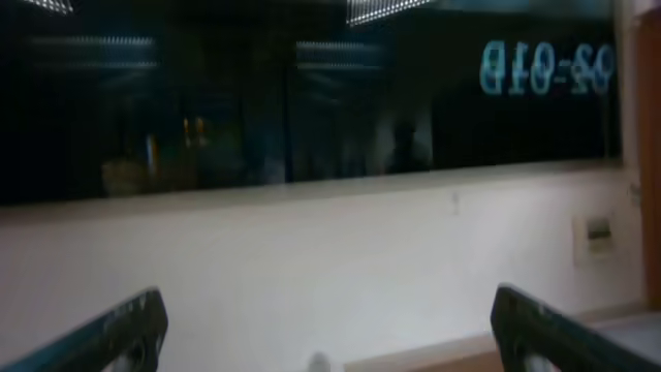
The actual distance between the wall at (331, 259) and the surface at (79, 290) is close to 0.449 m.
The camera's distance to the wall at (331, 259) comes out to 0.681 m.
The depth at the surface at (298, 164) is 0.662 m.
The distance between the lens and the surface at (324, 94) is 0.670 m.
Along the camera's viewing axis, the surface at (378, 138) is 0.699 m out.
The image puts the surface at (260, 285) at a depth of 0.648 m.
